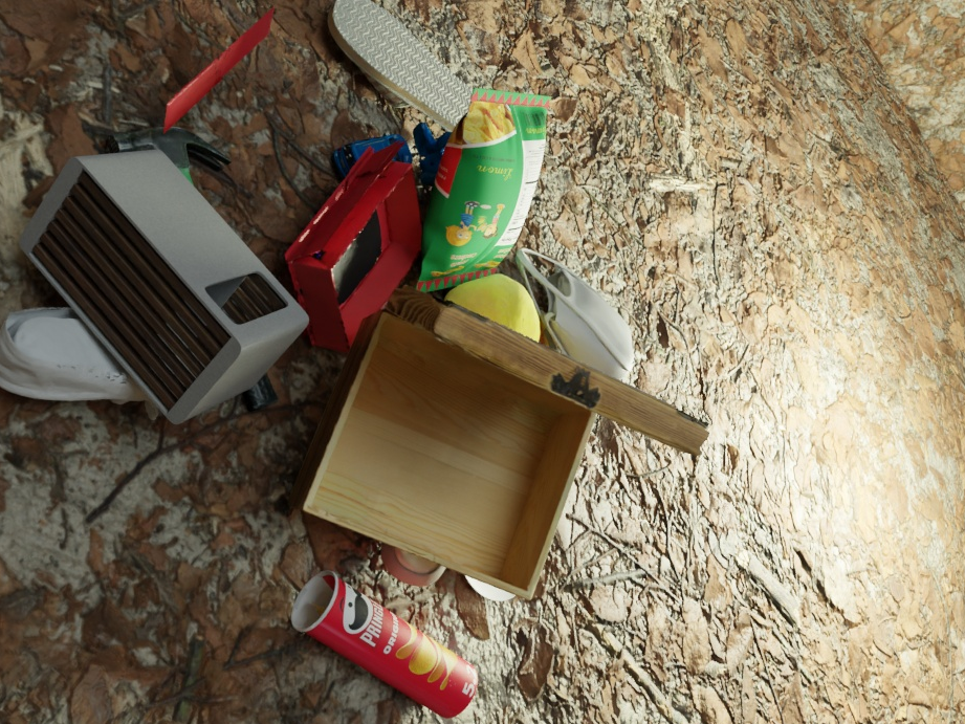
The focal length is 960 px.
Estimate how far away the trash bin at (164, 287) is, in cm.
89.7
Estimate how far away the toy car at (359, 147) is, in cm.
122.8
